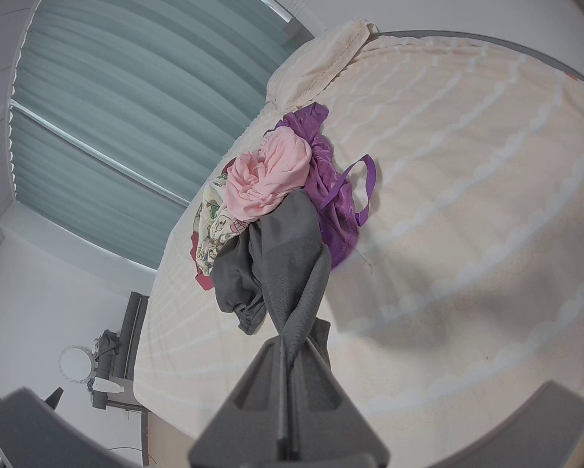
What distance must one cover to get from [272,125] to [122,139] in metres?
1.582

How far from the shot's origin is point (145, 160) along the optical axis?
4.596 ft

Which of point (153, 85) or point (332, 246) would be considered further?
point (153, 85)

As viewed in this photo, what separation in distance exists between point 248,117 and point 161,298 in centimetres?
144.5

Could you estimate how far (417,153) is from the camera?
21.4 cm

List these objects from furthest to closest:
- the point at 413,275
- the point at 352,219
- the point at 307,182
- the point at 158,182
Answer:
1. the point at 158,182
2. the point at 307,182
3. the point at 352,219
4. the point at 413,275

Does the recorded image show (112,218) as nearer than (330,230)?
No

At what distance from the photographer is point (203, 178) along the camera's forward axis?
1.682 m

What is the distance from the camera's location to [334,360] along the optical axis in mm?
179

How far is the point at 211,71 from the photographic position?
104.8 centimetres

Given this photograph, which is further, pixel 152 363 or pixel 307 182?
pixel 152 363

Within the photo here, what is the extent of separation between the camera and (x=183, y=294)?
624mm

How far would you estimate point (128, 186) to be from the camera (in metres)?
1.538

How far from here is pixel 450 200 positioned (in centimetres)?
16.3

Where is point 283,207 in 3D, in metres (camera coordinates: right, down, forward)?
(-0.014, -0.043, 0.306)

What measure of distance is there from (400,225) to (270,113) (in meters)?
0.827

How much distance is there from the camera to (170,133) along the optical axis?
1.306 meters

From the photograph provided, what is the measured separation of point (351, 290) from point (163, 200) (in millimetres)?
2152

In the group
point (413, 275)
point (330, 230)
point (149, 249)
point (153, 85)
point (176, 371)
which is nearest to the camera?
point (413, 275)

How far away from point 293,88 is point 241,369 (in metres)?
0.744

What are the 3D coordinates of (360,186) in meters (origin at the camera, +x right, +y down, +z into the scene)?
(0.097, -0.068, 0.260)

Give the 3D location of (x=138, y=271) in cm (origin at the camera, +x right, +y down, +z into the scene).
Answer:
(-233.2, 56.8, 232.7)

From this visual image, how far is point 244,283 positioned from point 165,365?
58.5 cm
